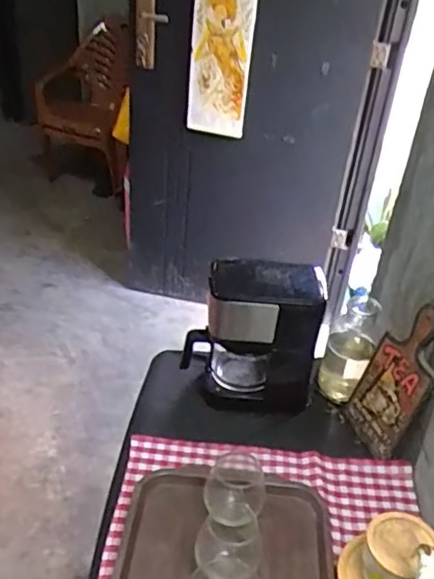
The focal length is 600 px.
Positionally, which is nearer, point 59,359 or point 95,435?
point 95,435

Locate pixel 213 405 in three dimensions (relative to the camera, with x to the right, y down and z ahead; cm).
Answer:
(-0.5, 21.3, 108.5)

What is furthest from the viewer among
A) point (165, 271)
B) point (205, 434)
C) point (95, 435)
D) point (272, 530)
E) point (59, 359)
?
point (165, 271)

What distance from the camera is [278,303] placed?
3.174 feet

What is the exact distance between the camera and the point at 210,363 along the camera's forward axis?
3.616 ft

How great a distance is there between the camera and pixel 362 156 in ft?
7.175

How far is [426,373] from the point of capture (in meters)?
0.945

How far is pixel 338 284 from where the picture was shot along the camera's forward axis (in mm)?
2408

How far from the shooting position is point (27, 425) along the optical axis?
1.877m

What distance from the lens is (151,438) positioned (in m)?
1.017

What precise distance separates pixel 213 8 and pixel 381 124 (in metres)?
0.672

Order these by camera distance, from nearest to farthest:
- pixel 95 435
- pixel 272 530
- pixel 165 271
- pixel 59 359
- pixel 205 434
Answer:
pixel 272 530 < pixel 205 434 < pixel 95 435 < pixel 59 359 < pixel 165 271

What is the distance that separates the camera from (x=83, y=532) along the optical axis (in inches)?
62.58

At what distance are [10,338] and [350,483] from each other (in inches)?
59.41

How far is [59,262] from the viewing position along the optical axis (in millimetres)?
2485

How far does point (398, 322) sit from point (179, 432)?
1.583 feet

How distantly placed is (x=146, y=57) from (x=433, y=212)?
1.231 meters

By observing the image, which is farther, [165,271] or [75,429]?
[165,271]

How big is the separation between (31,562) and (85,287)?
1166mm

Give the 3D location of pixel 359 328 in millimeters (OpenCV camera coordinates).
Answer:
(276, 76, 1146)

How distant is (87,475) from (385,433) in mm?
1058

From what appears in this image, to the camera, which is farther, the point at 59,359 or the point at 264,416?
the point at 59,359

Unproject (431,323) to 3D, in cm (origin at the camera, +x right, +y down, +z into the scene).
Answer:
(33.9, 5.4, 93.2)
